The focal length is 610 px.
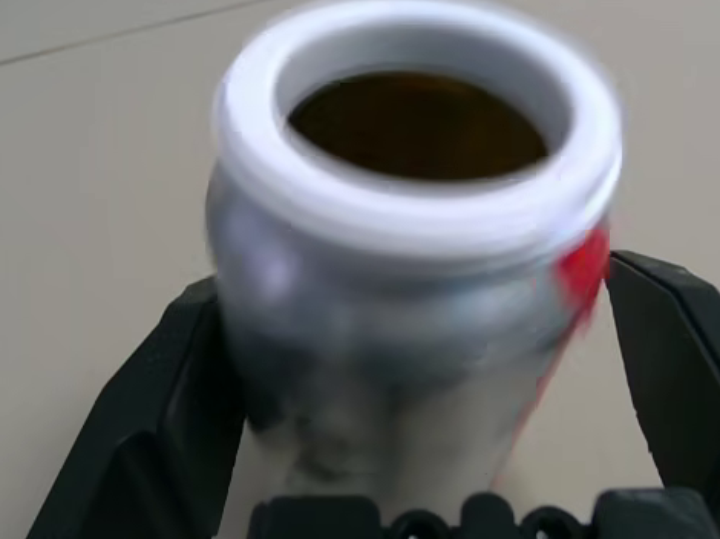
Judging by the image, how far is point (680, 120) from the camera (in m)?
0.248

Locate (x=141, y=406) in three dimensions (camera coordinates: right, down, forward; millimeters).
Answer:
(-29, 18, 83)

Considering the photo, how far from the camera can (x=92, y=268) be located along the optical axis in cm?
23.9

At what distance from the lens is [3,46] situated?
391 millimetres

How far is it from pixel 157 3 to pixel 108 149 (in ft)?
0.483

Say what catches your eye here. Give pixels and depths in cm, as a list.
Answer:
- bottle (389,346): 8.1 cm

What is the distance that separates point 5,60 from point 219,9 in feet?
0.449

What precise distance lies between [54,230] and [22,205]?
30 millimetres

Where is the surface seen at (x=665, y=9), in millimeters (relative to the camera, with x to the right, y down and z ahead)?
(162, -138, 309)

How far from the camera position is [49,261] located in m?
0.246

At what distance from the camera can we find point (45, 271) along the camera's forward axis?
243 millimetres

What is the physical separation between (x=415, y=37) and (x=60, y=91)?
0.306 meters

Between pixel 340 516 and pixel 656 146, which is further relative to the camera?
pixel 656 146

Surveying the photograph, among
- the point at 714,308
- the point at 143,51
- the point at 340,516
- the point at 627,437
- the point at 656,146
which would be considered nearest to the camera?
the point at 340,516

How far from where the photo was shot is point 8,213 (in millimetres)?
273

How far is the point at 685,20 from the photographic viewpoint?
29.9 centimetres

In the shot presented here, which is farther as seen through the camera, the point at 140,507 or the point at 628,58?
the point at 628,58

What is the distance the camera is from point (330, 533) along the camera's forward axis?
64 mm
